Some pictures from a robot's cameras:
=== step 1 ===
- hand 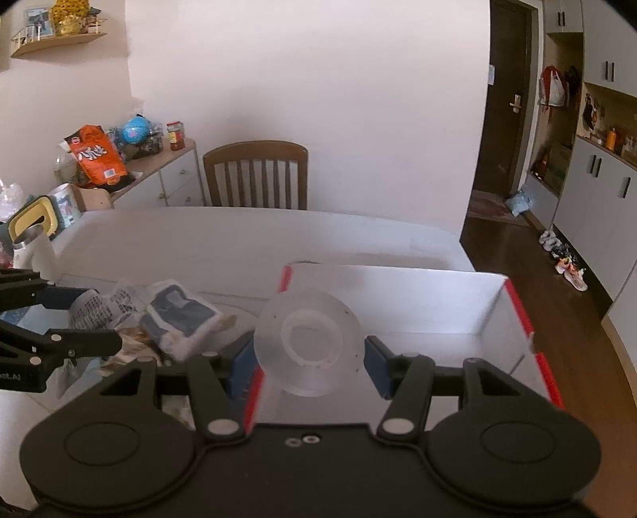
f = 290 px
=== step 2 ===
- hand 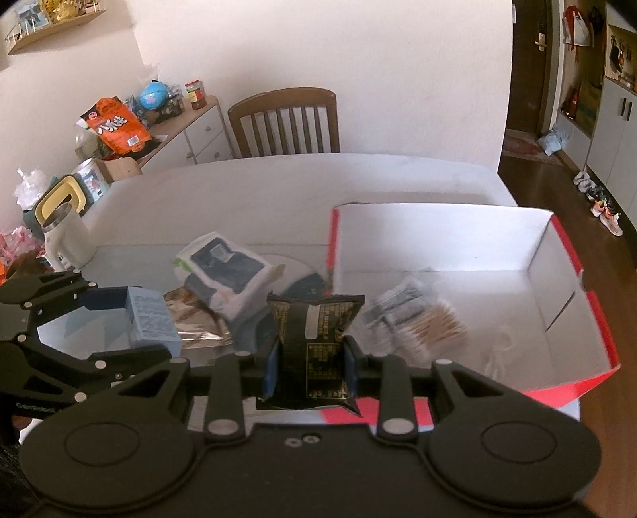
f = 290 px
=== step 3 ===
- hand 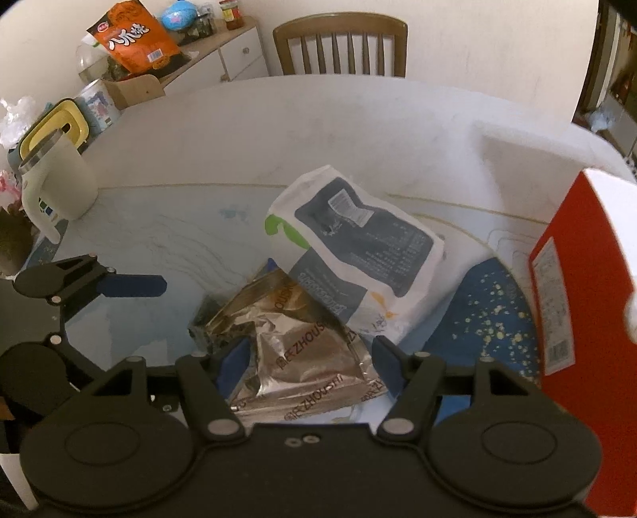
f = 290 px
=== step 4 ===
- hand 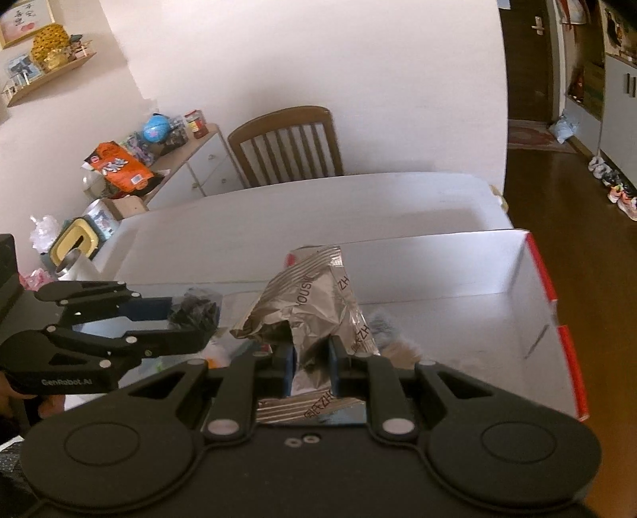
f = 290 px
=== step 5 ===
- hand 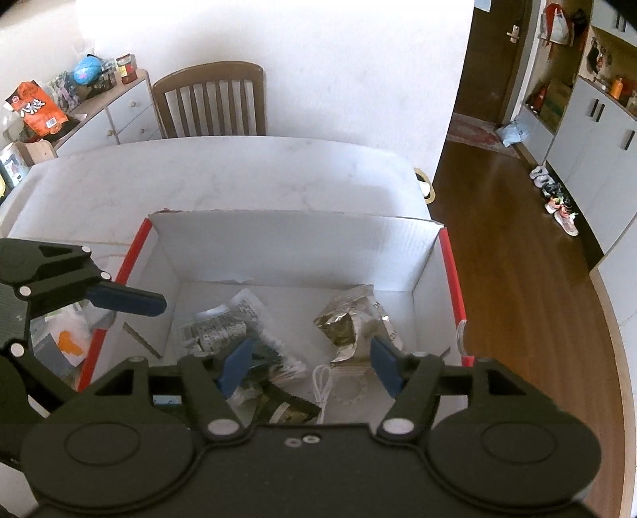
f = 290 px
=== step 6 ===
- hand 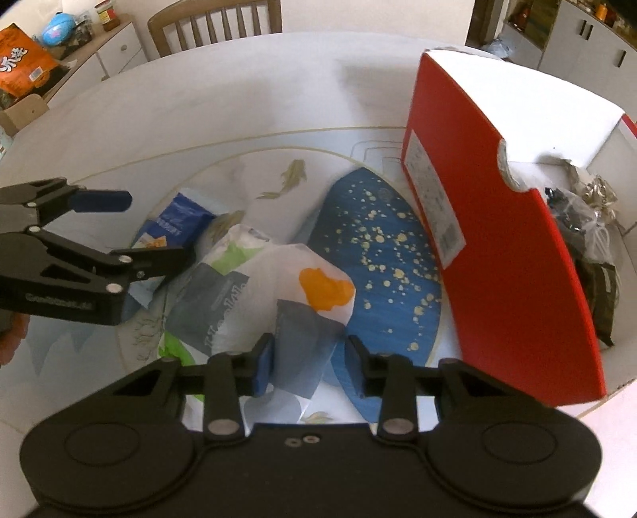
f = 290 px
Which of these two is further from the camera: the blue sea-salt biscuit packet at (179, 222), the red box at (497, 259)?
blue sea-salt biscuit packet

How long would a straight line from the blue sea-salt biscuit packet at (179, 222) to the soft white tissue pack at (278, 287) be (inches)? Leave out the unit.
4.4

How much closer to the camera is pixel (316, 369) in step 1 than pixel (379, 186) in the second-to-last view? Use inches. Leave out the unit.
12.4

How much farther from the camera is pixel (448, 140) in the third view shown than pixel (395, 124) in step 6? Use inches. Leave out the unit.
2.1

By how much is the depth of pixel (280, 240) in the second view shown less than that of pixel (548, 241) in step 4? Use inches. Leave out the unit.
26.5

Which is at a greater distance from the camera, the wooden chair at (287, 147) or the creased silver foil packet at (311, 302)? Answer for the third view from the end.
wooden chair

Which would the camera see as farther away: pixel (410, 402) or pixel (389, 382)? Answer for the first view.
pixel (389, 382)

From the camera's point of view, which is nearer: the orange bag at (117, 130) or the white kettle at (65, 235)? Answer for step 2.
white kettle

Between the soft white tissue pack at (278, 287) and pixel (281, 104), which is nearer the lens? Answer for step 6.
soft white tissue pack at (278, 287)

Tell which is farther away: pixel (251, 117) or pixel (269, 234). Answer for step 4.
pixel (251, 117)

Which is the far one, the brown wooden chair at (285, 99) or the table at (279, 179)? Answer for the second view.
brown wooden chair

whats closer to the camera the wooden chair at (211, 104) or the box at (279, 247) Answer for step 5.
box

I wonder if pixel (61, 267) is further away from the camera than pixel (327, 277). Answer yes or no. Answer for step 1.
Yes

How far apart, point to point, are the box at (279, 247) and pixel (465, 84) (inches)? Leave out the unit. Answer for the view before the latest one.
97.0

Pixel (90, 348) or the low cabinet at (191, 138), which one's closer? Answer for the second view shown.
pixel (90, 348)

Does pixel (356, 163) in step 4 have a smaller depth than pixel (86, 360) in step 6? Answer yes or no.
No

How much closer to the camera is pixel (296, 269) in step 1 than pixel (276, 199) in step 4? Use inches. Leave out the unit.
12.3

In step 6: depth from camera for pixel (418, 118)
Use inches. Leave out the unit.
6.7

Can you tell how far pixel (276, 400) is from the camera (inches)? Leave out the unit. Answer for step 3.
6.6

